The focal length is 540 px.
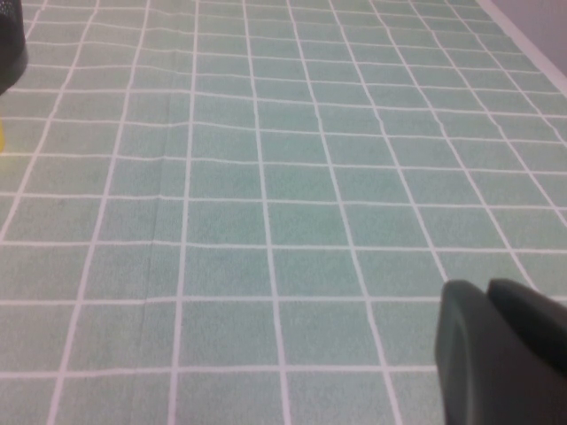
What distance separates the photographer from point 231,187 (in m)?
0.360

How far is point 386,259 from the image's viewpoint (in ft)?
1.053

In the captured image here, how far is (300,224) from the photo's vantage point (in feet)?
1.109

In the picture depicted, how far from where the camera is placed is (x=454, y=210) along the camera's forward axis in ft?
1.187

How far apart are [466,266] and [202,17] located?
39.6 cm

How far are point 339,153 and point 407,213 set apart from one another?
3.02 inches

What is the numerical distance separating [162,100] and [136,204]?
0.131 m

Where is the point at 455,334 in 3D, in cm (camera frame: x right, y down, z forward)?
(3.6, 2.3, 11.2)

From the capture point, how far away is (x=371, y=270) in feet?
1.026

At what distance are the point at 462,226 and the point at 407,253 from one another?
0.050 meters

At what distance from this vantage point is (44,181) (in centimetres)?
34.7

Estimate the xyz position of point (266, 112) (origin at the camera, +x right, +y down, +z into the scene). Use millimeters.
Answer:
(-13, -91, 437)

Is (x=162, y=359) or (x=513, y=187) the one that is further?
(x=513, y=187)

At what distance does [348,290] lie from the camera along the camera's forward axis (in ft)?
0.983

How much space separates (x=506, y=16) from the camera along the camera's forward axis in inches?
25.65

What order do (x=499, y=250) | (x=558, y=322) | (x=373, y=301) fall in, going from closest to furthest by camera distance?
(x=558, y=322), (x=373, y=301), (x=499, y=250)

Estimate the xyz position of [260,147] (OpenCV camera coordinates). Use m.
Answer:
(-0.016, -0.057, 0.399)

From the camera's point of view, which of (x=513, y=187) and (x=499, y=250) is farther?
(x=513, y=187)

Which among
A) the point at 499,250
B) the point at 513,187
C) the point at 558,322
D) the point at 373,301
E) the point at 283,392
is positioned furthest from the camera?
the point at 513,187

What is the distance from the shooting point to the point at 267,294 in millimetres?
292

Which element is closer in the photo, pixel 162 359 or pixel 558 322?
pixel 558 322

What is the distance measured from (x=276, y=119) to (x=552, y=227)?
0.214 m

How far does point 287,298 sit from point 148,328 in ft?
0.243
